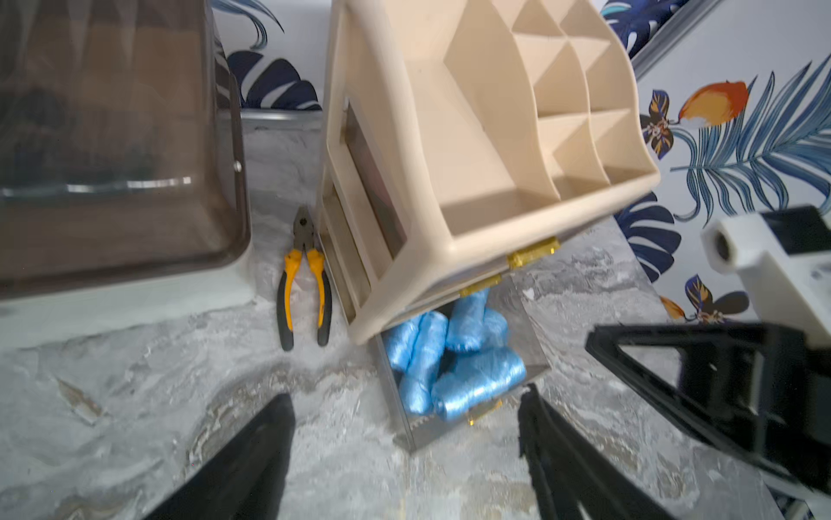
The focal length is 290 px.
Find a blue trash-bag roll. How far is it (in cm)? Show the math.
Pixel: (483, 376)
Edges: (433, 402), (518, 355)
Span in pixels = √((518 - 433)² + (402 - 355)²) = 97 px
Physical span ≈ 10.4 cm
Distance = focal length · physical span / span in pixels = 290 · 10.4 / 97 = 31.1 cm
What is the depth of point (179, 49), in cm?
18.3
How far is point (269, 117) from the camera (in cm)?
43.3
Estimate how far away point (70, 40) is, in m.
0.162
